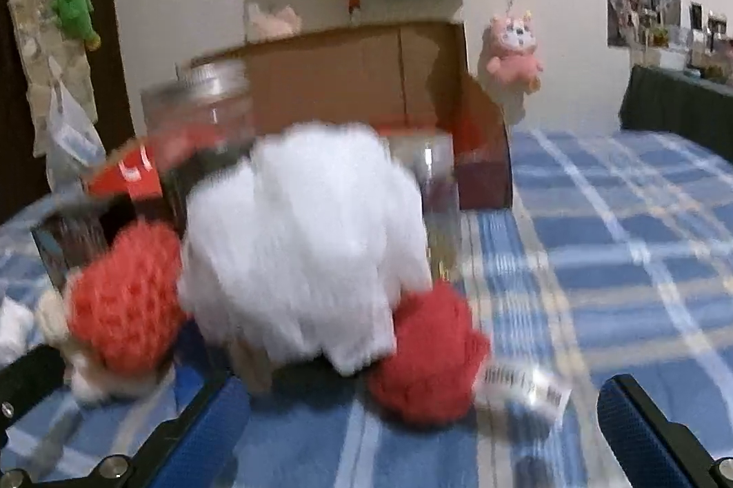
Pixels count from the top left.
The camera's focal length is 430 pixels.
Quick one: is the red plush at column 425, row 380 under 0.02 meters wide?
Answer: nope
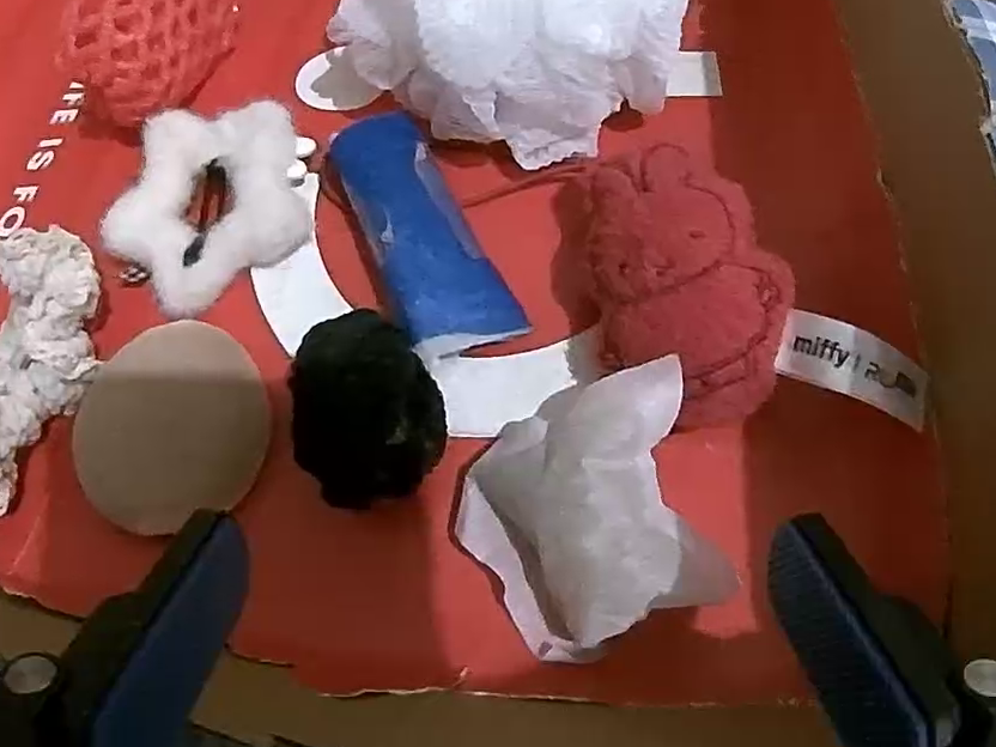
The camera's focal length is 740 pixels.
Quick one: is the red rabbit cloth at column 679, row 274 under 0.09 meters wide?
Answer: yep
